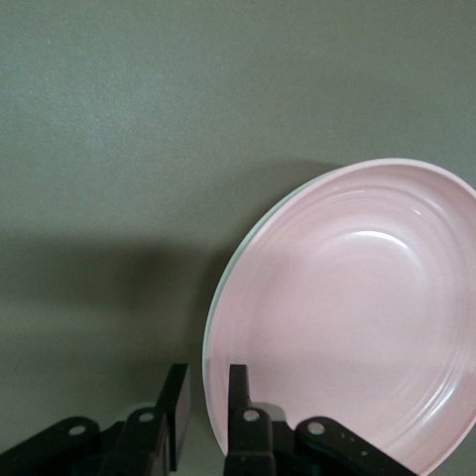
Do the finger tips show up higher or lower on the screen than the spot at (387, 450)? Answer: The finger tips are higher in the picture.
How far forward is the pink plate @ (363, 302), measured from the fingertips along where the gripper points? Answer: Still 2.6 in.
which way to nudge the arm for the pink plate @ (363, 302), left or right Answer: Right for the pink plate @ (363, 302).
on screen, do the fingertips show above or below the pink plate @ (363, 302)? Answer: In the image, the fingertips are below the pink plate @ (363, 302).
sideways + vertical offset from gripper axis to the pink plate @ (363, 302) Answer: Move 3.4 in right and 0.8 in up.
